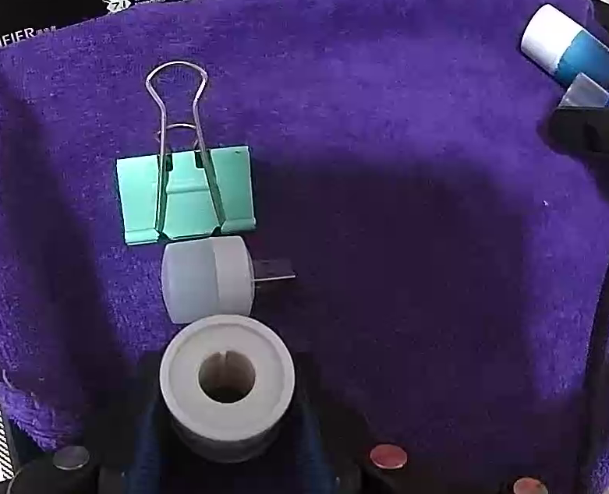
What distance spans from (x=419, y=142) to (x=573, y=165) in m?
0.08

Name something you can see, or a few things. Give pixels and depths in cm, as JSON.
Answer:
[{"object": "purple towel", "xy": [391, 187], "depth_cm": 17.1}, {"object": "white USB night-light", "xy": [209, 281], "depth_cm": 11.8}, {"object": "hollow core", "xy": [228, 372], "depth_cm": 10.3}, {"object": "green binder clip", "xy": [186, 200], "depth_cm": 14.0}]

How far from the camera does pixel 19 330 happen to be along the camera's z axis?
0.305 ft

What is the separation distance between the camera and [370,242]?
15.7cm

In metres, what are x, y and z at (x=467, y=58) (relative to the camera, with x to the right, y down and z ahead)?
(0.089, -0.097, 0.227)

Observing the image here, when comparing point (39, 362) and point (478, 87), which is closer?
point (39, 362)

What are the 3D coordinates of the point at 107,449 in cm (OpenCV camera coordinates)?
(-3.4, 3.7, 7.5)

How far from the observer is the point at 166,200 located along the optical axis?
138 millimetres

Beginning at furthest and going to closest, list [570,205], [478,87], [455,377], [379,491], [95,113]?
[478,87] > [570,205] > [95,113] > [455,377] > [379,491]

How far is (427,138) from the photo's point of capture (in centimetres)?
18.9

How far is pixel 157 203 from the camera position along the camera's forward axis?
137 mm

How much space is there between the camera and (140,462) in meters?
0.07

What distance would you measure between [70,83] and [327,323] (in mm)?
125

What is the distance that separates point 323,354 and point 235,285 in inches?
1.33

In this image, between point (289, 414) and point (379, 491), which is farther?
point (289, 414)

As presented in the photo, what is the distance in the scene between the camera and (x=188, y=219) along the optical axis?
0.14 meters

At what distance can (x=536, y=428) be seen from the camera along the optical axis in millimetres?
129

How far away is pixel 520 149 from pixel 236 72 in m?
0.13
